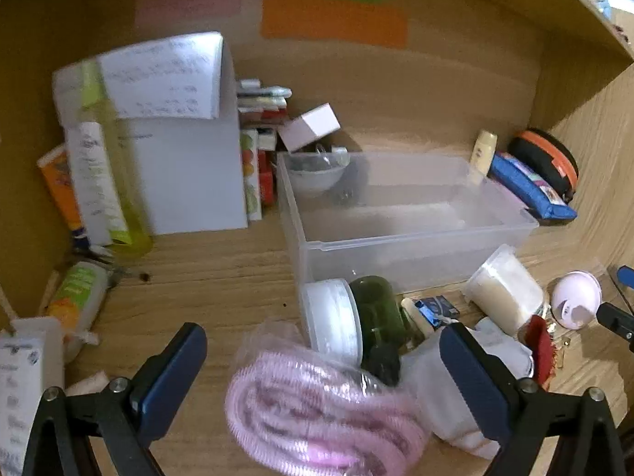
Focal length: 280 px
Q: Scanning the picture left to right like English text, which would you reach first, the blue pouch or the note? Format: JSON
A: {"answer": "the note"}
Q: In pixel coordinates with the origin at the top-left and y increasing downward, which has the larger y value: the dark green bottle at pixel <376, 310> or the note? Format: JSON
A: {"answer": "the dark green bottle"}
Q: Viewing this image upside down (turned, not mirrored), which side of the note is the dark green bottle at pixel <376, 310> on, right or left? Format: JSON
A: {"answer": "left"}
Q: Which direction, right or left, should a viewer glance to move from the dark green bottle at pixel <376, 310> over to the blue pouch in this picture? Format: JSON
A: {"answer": "right"}
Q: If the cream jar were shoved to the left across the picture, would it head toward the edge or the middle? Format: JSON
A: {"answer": "the middle"}
